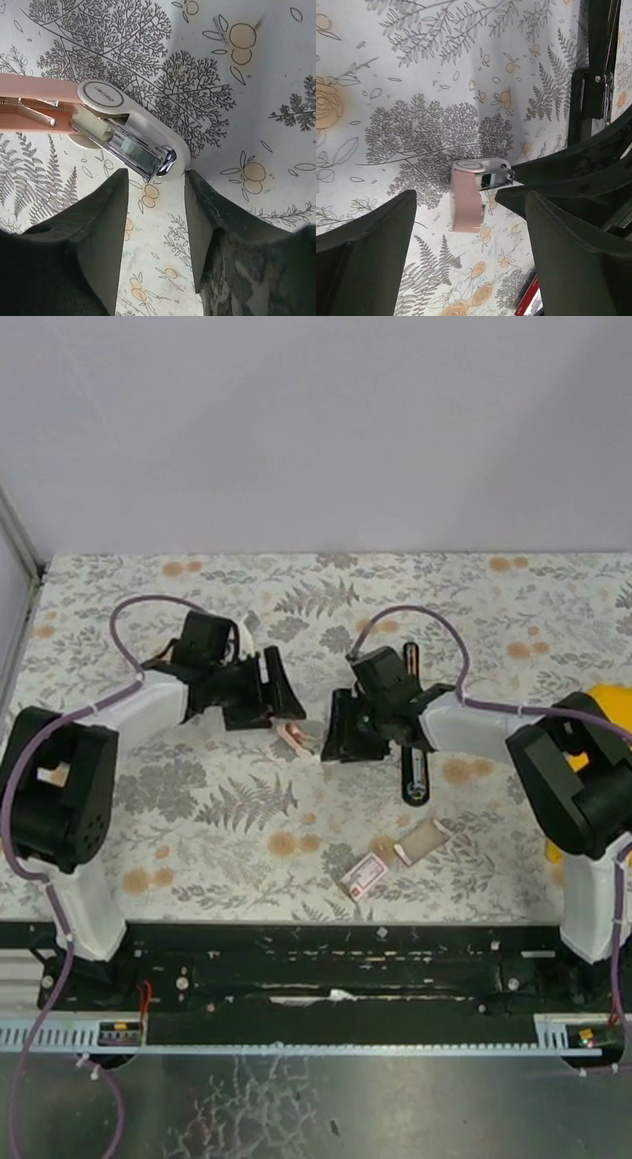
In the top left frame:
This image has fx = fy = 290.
What's the horizontal offset of the stapler located at (103, 119) from the tool tip in this view, in inches? Left: 1.0 inches.
How far must you still advance to be level with the stapler located at (103, 119), in inches? 0.7 inches.
